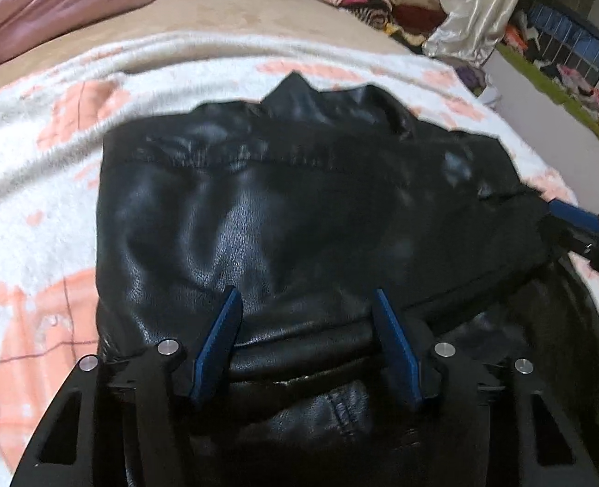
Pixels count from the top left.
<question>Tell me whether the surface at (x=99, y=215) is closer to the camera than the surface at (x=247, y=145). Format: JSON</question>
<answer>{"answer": true}</answer>
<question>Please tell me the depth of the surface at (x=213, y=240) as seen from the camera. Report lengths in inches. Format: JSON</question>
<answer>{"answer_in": 5.1}</answer>
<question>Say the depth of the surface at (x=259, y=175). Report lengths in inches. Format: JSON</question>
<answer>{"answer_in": 6.0}</answer>
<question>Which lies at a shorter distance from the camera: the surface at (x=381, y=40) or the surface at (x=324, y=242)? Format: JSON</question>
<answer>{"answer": "surface at (x=324, y=242)"}</answer>
